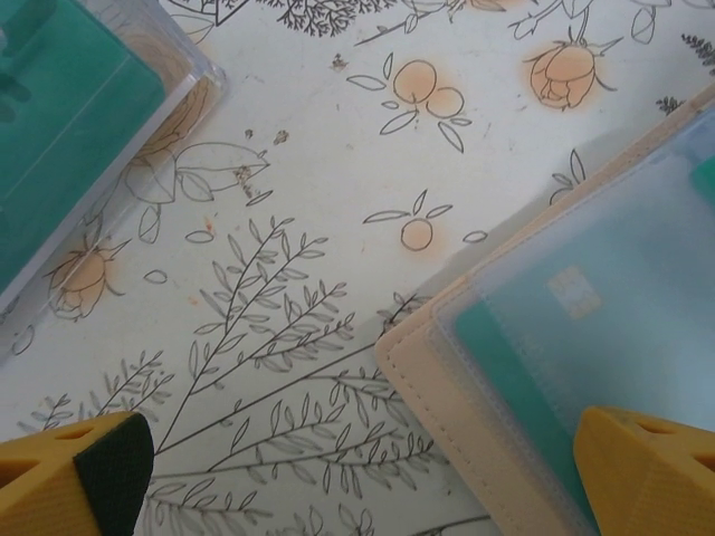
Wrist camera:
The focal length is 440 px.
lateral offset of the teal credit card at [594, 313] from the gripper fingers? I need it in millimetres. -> right 54 millimetres
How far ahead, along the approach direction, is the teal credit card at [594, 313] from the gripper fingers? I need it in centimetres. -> ~1.8 centimetres
